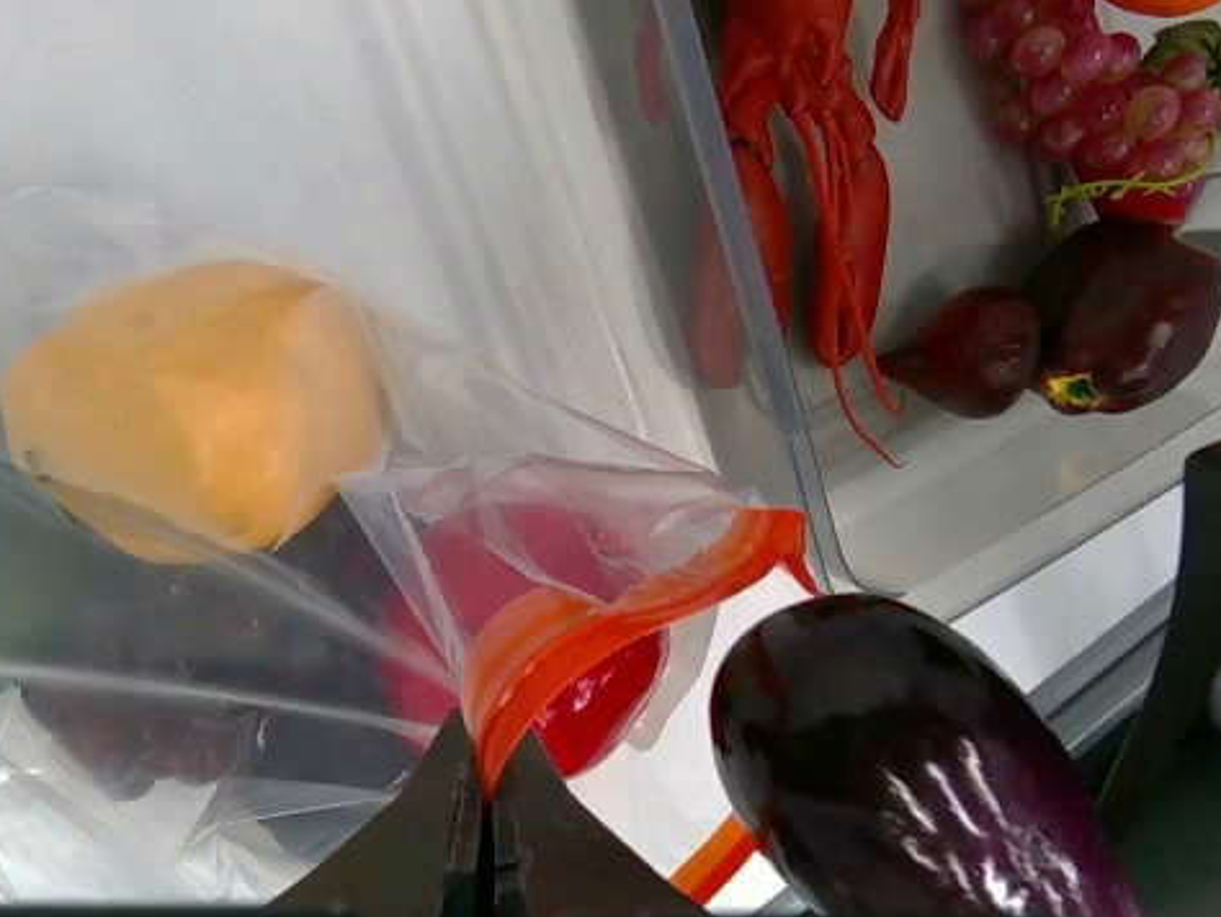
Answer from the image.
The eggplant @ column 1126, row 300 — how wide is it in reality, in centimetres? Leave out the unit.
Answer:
7.0
